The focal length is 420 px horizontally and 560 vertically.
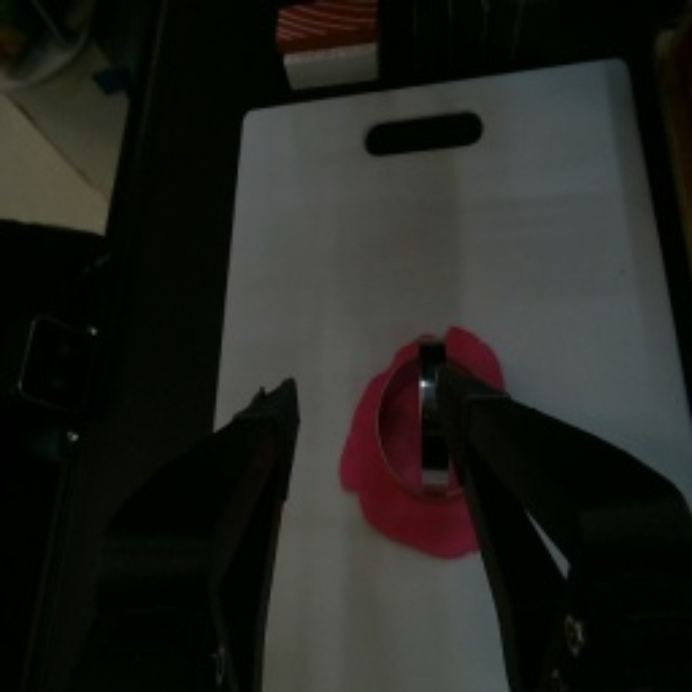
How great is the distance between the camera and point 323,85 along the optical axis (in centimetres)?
33.9

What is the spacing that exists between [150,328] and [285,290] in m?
0.103

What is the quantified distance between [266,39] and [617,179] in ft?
0.947

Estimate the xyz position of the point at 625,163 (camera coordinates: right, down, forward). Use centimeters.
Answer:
(19.0, -9.3, 28.2)

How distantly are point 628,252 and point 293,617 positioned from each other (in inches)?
10.54

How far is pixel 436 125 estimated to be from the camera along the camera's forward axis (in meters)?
0.314

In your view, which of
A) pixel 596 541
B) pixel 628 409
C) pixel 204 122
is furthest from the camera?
pixel 204 122

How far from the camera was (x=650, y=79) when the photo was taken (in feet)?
0.972

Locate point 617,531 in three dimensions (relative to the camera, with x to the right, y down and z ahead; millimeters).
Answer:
(46, 23, 70)

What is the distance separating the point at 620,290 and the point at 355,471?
7.30 inches

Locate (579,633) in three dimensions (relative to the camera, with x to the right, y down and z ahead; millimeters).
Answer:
(41, 37, 72)

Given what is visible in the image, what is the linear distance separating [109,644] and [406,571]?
201 millimetres

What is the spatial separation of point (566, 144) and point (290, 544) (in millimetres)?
274

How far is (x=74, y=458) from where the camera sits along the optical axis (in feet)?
0.978

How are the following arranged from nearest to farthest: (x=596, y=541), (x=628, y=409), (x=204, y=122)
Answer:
(x=596, y=541) → (x=628, y=409) → (x=204, y=122)

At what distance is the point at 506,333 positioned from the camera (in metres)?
0.267

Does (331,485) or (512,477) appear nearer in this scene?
(512,477)

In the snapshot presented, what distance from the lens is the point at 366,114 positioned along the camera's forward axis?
32.5 cm

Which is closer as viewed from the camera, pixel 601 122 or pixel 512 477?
pixel 512 477

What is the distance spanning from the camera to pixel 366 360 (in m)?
0.277

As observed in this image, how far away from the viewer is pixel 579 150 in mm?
291

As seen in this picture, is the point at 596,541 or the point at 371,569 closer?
the point at 596,541

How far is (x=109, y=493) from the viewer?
28.5cm
